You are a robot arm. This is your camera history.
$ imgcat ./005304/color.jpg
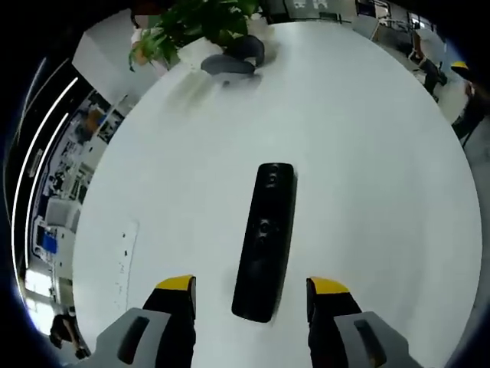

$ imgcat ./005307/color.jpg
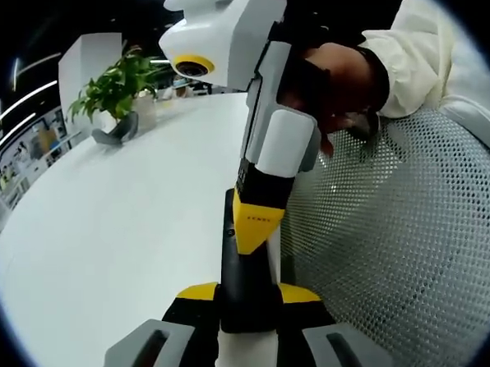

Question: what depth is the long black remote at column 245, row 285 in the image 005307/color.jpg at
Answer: 9.5 centimeters.

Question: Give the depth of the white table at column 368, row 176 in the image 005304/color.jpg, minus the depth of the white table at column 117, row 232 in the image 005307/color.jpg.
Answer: -2.6 centimeters.

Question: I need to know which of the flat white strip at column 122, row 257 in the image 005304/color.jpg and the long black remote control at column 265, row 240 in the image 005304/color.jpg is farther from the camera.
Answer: The flat white strip.

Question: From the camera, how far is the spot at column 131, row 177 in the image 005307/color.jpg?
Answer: 26.7 centimeters.

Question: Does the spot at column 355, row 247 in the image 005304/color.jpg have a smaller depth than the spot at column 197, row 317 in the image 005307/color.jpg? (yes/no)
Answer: No.

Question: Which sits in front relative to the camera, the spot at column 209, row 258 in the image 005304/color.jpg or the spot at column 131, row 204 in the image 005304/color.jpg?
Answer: The spot at column 209, row 258 in the image 005304/color.jpg.

